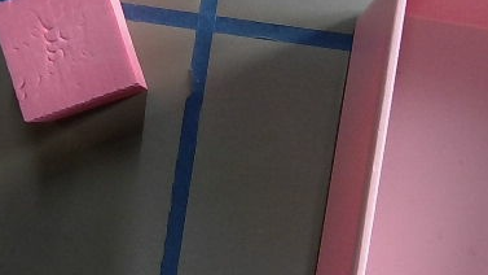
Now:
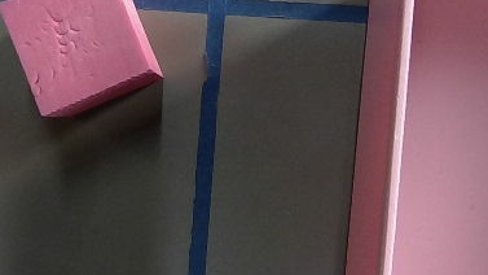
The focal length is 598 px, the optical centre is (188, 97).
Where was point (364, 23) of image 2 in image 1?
[348, 51]
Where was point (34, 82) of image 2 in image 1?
[19, 87]
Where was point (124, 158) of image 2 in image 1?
[103, 167]
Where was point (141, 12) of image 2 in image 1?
[130, 23]
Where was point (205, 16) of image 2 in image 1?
[193, 32]
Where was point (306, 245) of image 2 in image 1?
[276, 265]
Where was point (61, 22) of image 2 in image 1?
[51, 29]
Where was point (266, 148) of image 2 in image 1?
[244, 166]
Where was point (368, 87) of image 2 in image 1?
[348, 114]
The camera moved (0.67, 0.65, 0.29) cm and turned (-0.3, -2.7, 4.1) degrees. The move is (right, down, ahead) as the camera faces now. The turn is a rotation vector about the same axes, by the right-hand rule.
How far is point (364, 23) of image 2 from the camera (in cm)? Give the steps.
Same point in image 1: (348, 51)
Lens distortion: small
Without the rotation = (348, 51) rotated by (0.3, 2.7, -4.1) degrees = (375, 35)
Shift in y = 35 - 23 = 12 px
Pixels from centre = 35 - 97 = -62 px
Depth = (focal length * move down - pixels from centre * move ahead) / shift = (598 * 0.65 - (-62) * 0.29) / 12 = (388.7 - (-17.98)) / 12 = 406.68 / 12 = 33.9 cm
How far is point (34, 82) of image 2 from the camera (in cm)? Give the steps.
Same point in image 1: (19, 87)
Lens distortion: small
Without the rotation = (19, 87) rotated by (0.3, 2.7, -4.1) degrees = (49, 95)
Shift in x = 49 - 34 = 15 px
Pixels from centre = 49 - 188 = -139 px
Depth = (focal length * move right - pixels from centre * move ahead) / shift = (598 * 0.67 - (-139) * 0.29) / 15 = (400.66 - (-40.31)) / 15 = 440.97 / 15 = 29.4 cm
